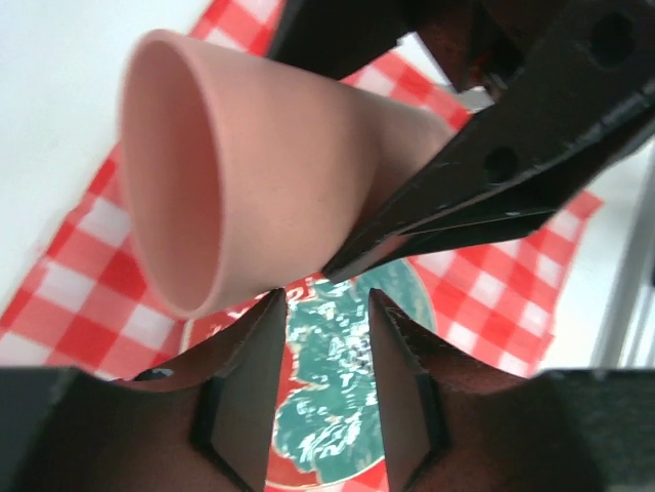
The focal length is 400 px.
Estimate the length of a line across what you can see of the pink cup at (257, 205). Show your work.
Actual size ≈ 7.5 cm
Opposite edges: (225, 309), (300, 70)
Size in the image = √((300 - 225)² + (309 - 70)²) = 250 px
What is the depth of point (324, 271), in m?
0.15
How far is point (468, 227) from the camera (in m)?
0.15
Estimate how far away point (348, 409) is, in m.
0.34
